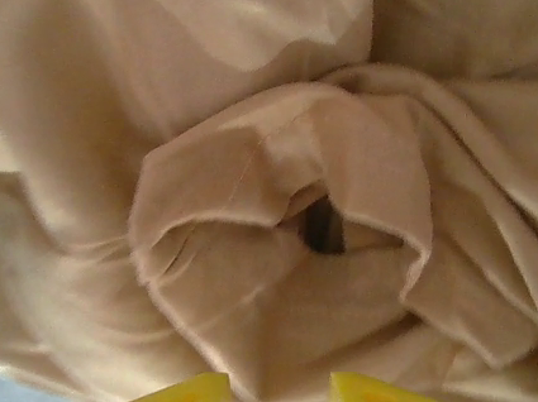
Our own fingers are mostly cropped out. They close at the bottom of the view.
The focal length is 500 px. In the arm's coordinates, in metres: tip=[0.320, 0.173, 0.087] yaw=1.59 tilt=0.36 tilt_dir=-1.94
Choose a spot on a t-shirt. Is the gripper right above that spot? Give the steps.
T-shirt: at (289, 235)
Spot straight below the gripper: (327, 302)
Offset right in the image ≈ -0.012 m
Offset up in the image ≈ 0.015 m
Image right, in the arm's axes = (cos(yaw), sin(yaw)) = (cos(1.59), sin(1.59)) = (-0.019, 1.000)
Image up, in the arm's axes = (-sin(yaw), cos(yaw)) = (-1.000, -0.019)
Move = offset right · image right + offset up · image up = -0.012 · (-0.019, 1.000) + 0.015 · (-1.000, -0.019) = (-0.015, -0.012) m
Target = tip + move = (0.320, 0.173) + (-0.015, -0.012) = (0.305, 0.161) m
Length of the move = √((-0.015)² + (-0.012)²) = 0.019 m
Lined up (within 0.02 m)? 0.019 < 0.02, so yes
